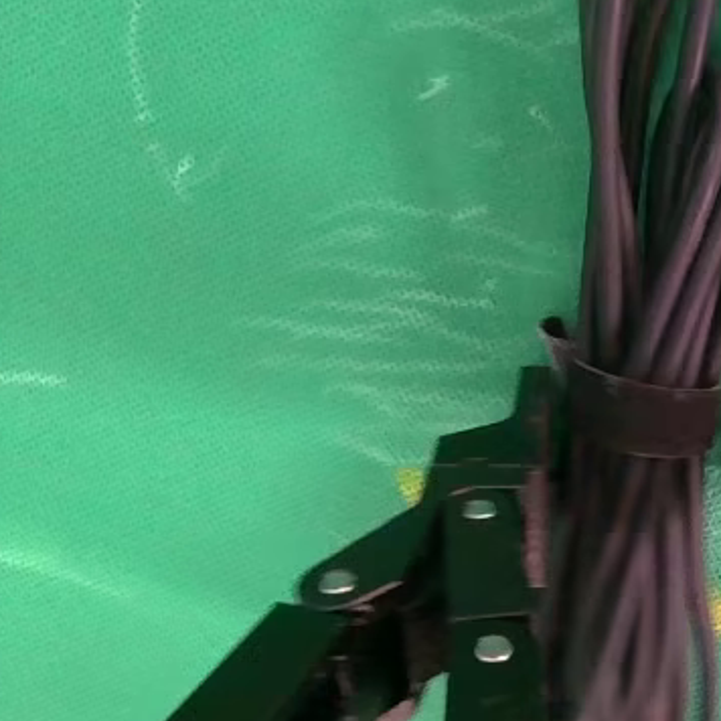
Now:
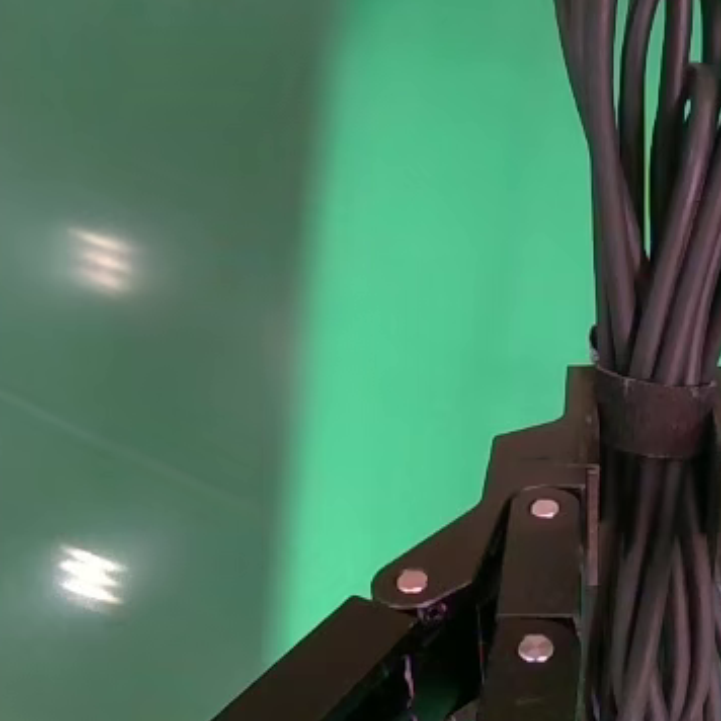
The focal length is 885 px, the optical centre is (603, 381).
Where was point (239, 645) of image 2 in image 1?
out of view
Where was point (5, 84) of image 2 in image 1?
out of view
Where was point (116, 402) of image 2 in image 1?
out of view
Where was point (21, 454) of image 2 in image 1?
out of view
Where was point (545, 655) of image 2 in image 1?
on the gripper
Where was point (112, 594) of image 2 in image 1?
out of view
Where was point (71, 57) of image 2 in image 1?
out of view
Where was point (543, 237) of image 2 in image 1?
out of view
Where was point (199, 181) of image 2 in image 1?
out of view
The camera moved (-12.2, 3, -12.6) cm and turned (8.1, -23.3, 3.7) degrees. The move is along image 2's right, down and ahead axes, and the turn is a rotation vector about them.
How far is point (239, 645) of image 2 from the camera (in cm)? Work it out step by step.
In image 1: out of view, so can't triangulate
Depth: about 49.0 cm
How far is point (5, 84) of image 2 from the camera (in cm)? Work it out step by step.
In image 1: out of view, so can't triangulate
Depth: about 46.7 cm
